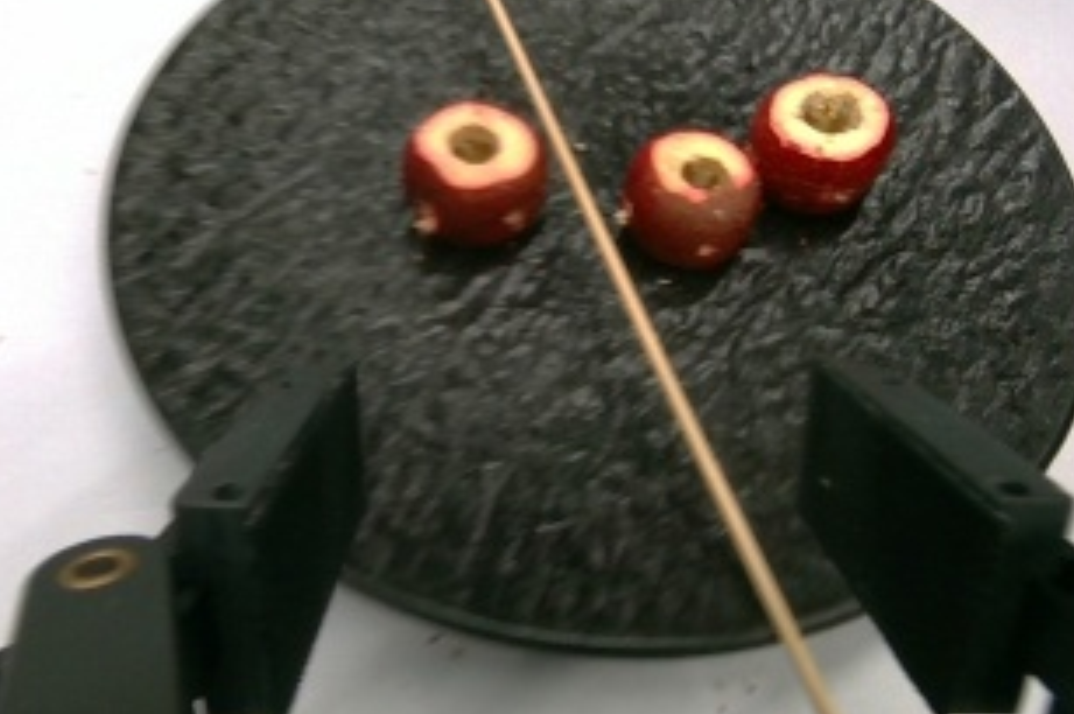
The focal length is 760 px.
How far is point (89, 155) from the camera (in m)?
0.19
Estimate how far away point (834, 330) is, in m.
0.16
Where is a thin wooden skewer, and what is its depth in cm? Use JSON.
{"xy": [764, 582], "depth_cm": 12.3}
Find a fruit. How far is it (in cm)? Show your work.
Pixel: (474, 148)
Edge pixels: (404, 175), (547, 175)
Size in the image = 547 - 404 = 143 px
Physical size ≈ 3.0 cm
Depth = focal length × physical size / size in the image = 760 × 3.0 / 143 = 15.9 cm
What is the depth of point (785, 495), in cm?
13.6
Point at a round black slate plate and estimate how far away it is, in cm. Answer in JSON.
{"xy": [543, 537], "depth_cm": 12.9}
